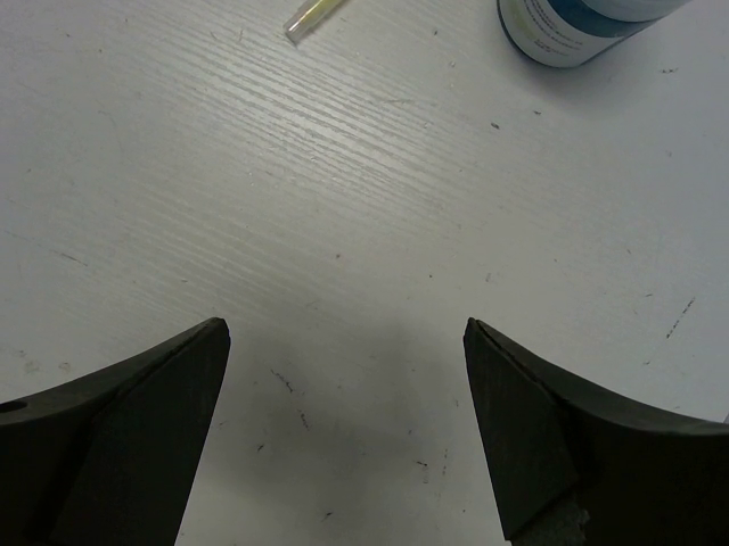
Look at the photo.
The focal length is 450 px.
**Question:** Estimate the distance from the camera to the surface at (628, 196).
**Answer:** 22.3 centimeters

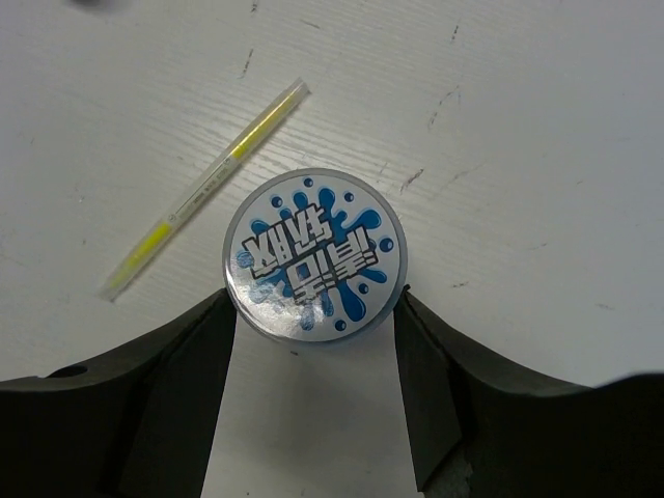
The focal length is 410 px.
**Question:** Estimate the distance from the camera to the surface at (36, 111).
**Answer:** 21.5 centimeters

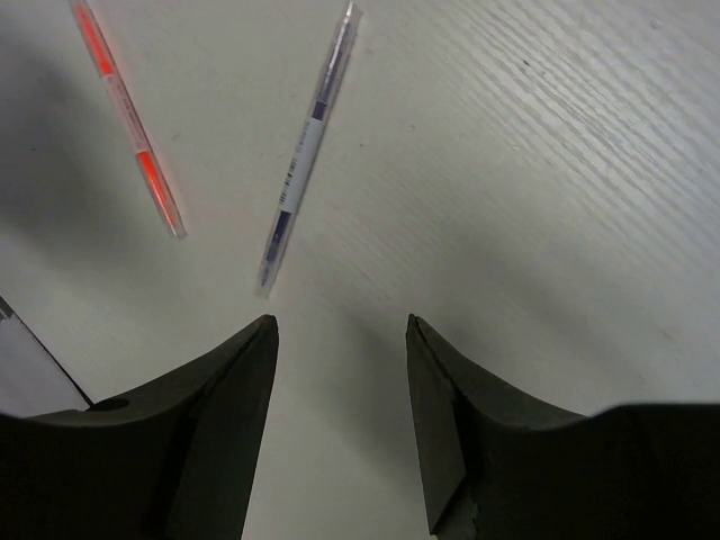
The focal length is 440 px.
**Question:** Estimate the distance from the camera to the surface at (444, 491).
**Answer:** 8.4 centimeters

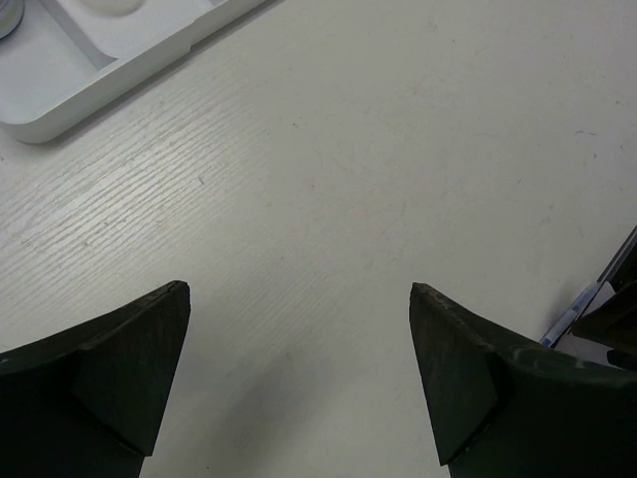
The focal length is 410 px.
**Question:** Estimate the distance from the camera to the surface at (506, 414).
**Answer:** 7.3 centimeters

